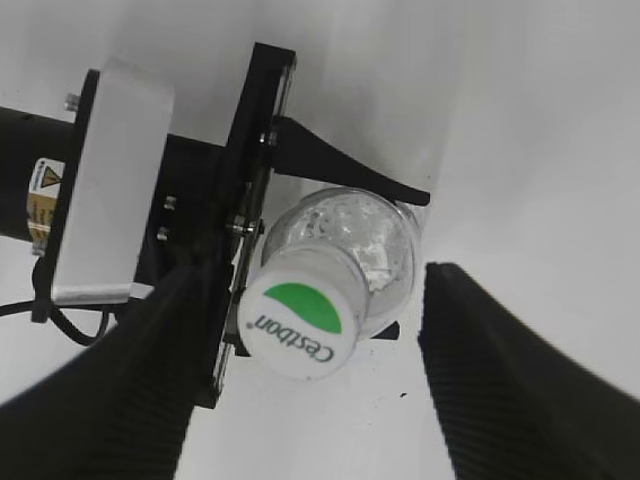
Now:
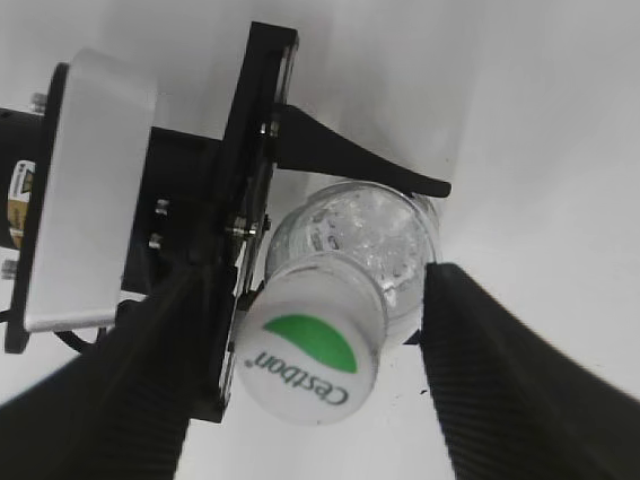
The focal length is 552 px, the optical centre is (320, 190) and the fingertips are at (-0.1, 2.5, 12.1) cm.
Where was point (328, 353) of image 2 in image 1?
[317, 316]
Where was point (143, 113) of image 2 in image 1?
[164, 115]
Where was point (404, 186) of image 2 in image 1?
[389, 195]
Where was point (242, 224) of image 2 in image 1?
[241, 221]
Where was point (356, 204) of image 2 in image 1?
[345, 209]
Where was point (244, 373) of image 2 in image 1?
[245, 333]
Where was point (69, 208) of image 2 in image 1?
[96, 193]
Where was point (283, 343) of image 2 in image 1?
[280, 308]
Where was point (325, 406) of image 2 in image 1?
[314, 362]
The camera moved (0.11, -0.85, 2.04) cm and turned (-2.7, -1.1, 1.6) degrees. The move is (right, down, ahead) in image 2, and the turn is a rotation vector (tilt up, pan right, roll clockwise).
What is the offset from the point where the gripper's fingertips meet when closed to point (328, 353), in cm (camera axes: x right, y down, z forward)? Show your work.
Same point in image 1: (317, 316)
Lens distortion: small
Without the rotation = (317, 316) rotated by (2.7, 1.1, -1.6) degrees = (331, 289)
Shift in y = 289 − 353 = -64 px
Pixels from centre = 289 − 190 = 99 px
Depth = (focal length × move down − pixels from centre × move ahead) / shift = (552 × (-0.85) − 99 × 2.04) / (-64) = (-469.2 − 201.96) / (-64) = -671.16 / (-64) = 10.5 cm
Right of the camera = (x − centre x) × depth / focal length = (328 − 320) × 10.5 / 552 = 0.2 cm
Down from the camera = (y − centre y) × depth / focal length = (353 − 190) × 10.5 / 552 = 3.1 cm
From the fingertips = (right, down, depth) − fingertips = (0.2, 3.1, 10.5) − (-0.1, 2.5, 12.1) = (0.3, 0.6, -1.6) cm
Between the fingers? yes
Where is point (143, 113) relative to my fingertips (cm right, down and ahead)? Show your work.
Same point in image 1: (164, 115)
Lens distortion: small
Without the rotation = (164, 115) rotated by (2.7, 1.1, -1.6) degrees = (172, 93)
Shift in x = 172 − 143 = 29 px
Pixels from centre = 172 − 320 = -148 px
Depth = (focal length × move right − pixels from centre × move ahead) / shift = (552 × 0.11 − (-148) × 2.04) / 29 = (60.72 − (-301.92)) / 29 = 362.64 / 29 = 12.5 cm
Right of the camera = (x − centre x) × depth / focal length = (143 − 320) × 12.5 / 552 = -4.0 cm
Down from the camera = (y − centre y) × depth / focal length = (113 − 190) × 12.5 / 552 = -1.7 cm
From the fingertips = (right, down, depth) − fingertips = (-4.0, -1.7, 12.5) − (-0.1, 2.5, 12.1) = (-3.9, -4.2, 0.4) cm
Between the fingers? no
